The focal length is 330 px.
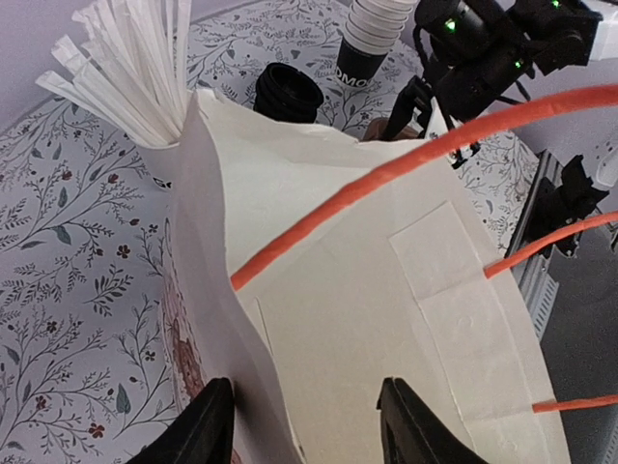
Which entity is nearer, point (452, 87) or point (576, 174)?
point (452, 87)

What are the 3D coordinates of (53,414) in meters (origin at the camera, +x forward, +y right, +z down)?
(0.246, -0.277, 0.205)

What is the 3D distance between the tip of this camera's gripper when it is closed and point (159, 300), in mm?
288

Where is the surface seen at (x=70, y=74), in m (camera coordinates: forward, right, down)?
(0.220, -0.211, -0.136)

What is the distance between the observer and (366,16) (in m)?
0.400

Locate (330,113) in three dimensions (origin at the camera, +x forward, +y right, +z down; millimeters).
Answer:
(500, 39, -180)

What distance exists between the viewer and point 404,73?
0.598 metres

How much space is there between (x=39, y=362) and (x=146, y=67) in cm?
33.7

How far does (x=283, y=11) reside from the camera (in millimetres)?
616

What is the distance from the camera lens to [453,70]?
29.6cm

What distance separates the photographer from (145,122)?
28.3cm

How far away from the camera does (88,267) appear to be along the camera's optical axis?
32.5cm

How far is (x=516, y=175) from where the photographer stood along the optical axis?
553 mm

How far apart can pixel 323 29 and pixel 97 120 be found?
47.8 centimetres

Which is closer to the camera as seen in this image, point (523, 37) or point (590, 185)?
point (523, 37)

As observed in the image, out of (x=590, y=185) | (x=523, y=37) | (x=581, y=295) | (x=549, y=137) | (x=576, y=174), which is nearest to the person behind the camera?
(x=523, y=37)

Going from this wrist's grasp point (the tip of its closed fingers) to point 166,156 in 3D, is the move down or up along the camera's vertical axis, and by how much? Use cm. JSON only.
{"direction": "up", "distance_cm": 12.3}

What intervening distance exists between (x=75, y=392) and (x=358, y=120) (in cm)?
54.2

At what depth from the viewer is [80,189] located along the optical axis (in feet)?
1.179

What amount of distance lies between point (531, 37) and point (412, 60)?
1.493ft

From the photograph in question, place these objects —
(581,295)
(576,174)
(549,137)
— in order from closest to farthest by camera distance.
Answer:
1. (576,174)
2. (581,295)
3. (549,137)

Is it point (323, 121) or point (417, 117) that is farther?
point (323, 121)

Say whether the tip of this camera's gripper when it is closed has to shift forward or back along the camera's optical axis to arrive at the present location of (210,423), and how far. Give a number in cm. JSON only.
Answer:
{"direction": "back", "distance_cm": 2.4}

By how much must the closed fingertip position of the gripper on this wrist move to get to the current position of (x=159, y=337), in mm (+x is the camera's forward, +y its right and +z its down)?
(221, -156, 66)

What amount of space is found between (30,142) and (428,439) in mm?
570

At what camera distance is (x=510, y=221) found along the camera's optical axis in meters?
0.495

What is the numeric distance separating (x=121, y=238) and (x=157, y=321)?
0.361 ft
